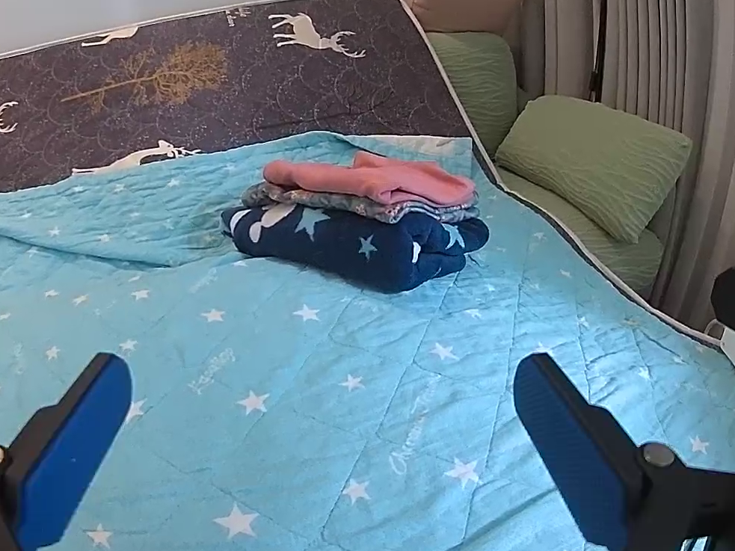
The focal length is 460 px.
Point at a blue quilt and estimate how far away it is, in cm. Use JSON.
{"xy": [321, 524], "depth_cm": 27.4}
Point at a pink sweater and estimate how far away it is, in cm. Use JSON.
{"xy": [375, 176], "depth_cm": 54.5}
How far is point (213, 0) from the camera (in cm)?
125.0
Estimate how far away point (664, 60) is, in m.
0.856
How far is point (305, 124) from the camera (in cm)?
108.1
